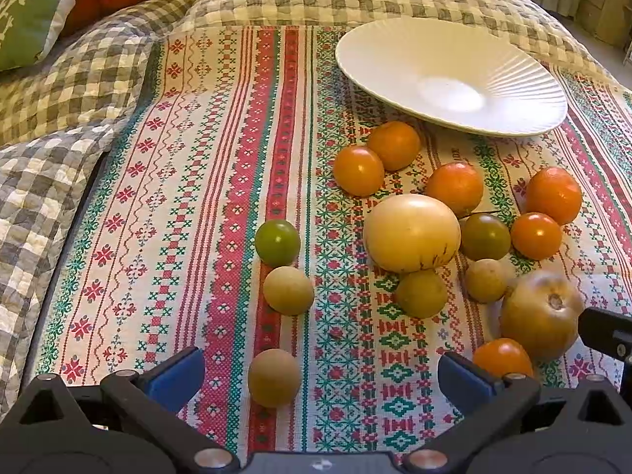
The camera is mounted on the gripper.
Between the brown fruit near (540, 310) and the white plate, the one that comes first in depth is the brown fruit.
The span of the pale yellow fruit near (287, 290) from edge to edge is 0.03 m.
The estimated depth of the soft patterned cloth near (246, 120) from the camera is 0.30 m.
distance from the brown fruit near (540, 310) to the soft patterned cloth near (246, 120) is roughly 0.27 m
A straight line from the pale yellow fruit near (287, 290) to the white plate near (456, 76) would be 0.29 m long.
